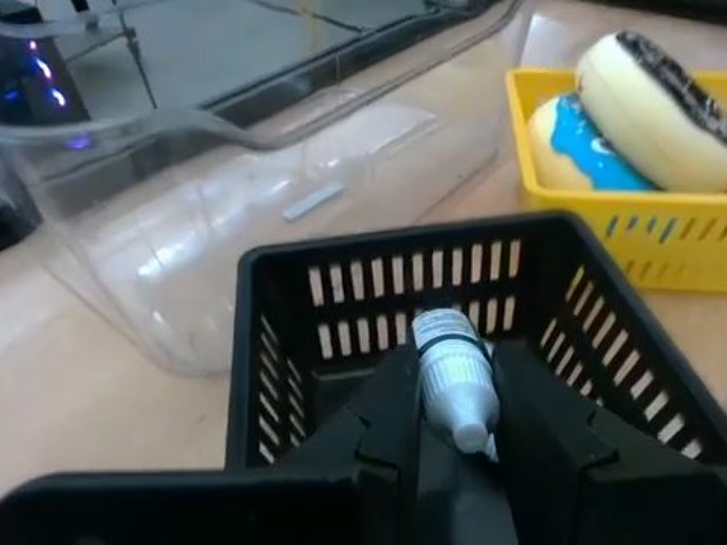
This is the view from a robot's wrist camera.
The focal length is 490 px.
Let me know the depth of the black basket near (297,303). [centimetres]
16.5 centimetres.
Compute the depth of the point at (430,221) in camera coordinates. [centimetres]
24.4 centimetres.
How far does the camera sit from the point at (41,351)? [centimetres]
20.3 centimetres.
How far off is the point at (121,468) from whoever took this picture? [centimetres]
16.6 centimetres.
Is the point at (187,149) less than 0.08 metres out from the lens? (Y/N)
N.
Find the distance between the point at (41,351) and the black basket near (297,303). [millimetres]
114 millimetres.
